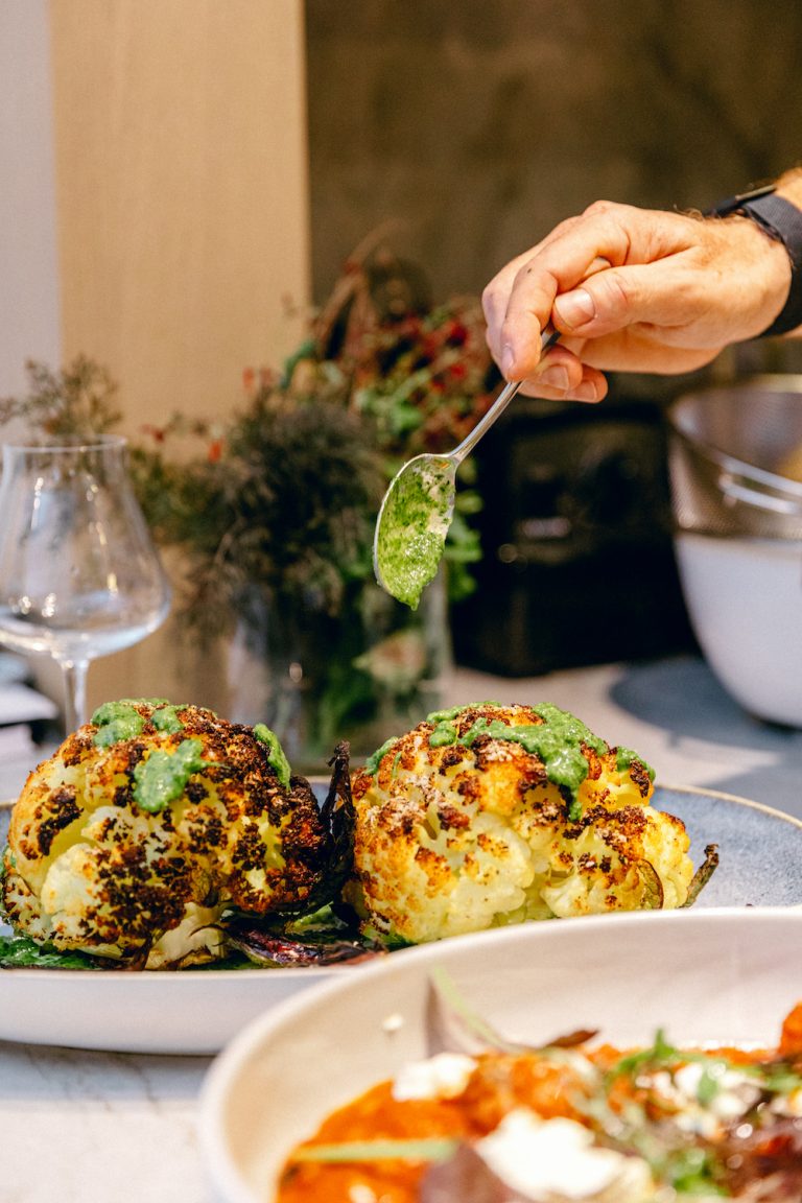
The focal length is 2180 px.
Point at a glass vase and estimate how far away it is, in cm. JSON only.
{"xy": [339, 669], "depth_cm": 111.9}
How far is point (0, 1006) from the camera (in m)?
0.698
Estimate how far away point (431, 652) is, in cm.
115.1
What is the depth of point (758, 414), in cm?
135.8
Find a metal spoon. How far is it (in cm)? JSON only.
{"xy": [426, 506], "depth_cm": 87.9}
